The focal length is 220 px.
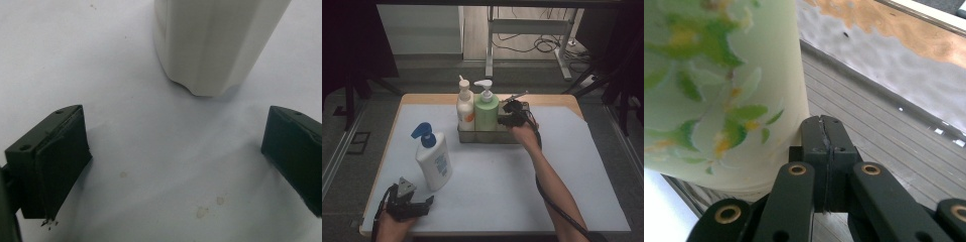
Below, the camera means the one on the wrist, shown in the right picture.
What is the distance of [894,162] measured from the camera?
0.164 metres

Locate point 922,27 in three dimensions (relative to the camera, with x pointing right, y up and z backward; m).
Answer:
(0.069, 0.054, -0.128)

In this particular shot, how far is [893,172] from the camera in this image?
0.528 ft

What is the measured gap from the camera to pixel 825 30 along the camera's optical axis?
7.52 inches

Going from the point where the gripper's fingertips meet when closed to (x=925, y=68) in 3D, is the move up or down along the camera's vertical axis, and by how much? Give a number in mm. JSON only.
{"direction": "up", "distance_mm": 42}

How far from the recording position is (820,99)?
19.2 centimetres

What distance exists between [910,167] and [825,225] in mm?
75

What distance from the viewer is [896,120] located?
17.8cm

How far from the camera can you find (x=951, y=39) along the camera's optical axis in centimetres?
12.3

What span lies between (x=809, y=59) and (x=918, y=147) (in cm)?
12.2

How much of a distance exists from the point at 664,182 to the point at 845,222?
0.144 metres

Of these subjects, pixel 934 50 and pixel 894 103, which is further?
pixel 894 103

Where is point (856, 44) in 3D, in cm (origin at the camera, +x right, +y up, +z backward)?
(4.2, 6.2, -17.7)

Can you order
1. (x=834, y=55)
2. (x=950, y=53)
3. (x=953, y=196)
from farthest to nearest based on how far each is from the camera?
(x=834, y=55), (x=953, y=196), (x=950, y=53)

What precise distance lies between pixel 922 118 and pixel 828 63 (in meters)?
0.095

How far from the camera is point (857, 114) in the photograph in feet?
0.602

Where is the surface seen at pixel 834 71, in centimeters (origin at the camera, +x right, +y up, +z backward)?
(2.7, 4.6, -20.4)

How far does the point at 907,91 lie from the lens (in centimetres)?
17.9

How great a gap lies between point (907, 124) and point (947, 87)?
4.0 cm

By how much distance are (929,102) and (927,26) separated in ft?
0.214

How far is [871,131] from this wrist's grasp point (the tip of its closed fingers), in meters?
0.078

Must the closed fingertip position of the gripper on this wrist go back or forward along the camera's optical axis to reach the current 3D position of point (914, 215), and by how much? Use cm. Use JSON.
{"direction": "back", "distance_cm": 5.9}

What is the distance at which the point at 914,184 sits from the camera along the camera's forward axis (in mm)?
156

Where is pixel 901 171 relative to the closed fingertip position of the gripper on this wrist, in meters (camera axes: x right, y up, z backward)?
(0.064, -0.031, -0.048)

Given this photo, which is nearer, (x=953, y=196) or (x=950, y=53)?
(x=950, y=53)

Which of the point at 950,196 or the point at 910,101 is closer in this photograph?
the point at 950,196

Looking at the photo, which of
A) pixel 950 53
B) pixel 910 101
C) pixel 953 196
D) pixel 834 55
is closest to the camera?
pixel 950 53
